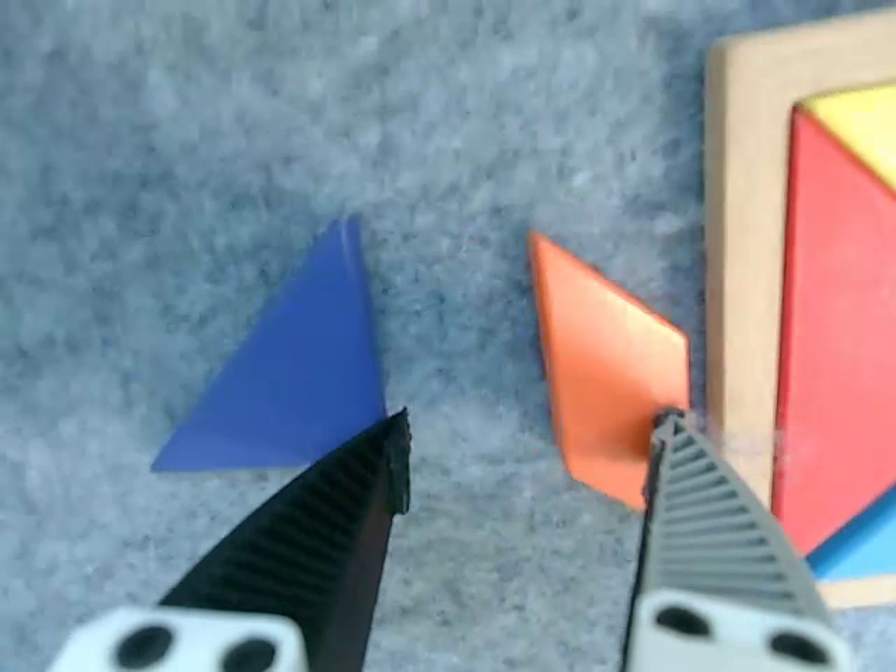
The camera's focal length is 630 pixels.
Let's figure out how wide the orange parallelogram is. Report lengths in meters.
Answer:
0.024 m
